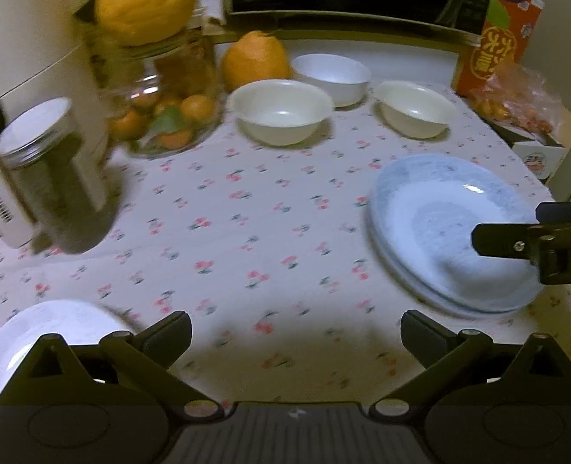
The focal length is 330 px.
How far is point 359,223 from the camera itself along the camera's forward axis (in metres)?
0.283

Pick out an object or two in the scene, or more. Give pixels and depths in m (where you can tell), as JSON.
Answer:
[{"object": "dark lidded jar", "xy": [55, 177], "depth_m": 0.194}, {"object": "white appliance", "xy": [15, 38]}]

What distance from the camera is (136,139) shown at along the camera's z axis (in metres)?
0.329

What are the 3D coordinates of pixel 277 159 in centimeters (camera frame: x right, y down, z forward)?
(-0.9, -7.6, 33.6)

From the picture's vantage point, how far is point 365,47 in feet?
1.571

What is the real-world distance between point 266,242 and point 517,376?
0.219m

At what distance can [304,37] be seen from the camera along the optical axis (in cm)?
45.0

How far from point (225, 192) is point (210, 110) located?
120mm

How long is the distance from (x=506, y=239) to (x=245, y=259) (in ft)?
0.605

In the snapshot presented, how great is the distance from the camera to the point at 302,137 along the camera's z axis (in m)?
0.340

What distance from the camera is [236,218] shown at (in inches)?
10.95

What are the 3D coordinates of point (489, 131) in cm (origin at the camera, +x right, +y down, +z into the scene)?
(31.8, -16.0, 41.6)

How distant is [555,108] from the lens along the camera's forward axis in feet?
1.729

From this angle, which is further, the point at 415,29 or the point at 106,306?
the point at 415,29

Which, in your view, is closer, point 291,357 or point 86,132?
point 291,357

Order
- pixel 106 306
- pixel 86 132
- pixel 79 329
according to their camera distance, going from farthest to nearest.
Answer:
1. pixel 86 132
2. pixel 106 306
3. pixel 79 329

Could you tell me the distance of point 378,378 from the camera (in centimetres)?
19.3

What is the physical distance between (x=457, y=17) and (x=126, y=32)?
50.0 centimetres
